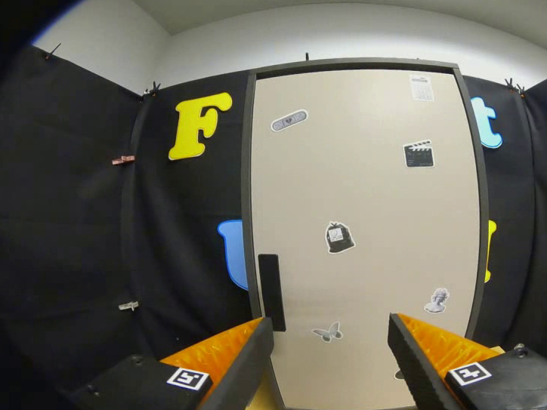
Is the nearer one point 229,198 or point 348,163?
point 348,163

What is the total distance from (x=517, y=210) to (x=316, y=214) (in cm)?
85.9

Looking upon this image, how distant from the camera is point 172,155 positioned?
3.234 feet

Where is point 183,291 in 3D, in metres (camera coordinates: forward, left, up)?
(0.930, 0.391, -0.399)

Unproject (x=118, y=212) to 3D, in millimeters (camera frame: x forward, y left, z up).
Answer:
(958, 710, -28)

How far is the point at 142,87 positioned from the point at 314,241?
1394 millimetres

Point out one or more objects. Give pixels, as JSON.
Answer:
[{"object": "black cloth wall", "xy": [66, 235]}, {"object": "bust", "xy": [437, 301]}, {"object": "butterfly", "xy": [329, 334]}, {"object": "clapperboard", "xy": [419, 154]}]

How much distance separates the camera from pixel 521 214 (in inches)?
22.81

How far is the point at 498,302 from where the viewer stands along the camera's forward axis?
0.589m

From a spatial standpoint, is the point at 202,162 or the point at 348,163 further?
the point at 202,162

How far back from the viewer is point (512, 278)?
1.874 feet

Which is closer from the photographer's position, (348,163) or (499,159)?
(348,163)

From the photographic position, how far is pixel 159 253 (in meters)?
0.967

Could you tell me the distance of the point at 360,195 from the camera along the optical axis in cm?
36.2

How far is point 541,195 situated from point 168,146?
5.127 feet

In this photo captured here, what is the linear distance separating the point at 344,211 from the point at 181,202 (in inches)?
30.20

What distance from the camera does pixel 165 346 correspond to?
0.913 m

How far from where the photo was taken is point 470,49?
69.4cm
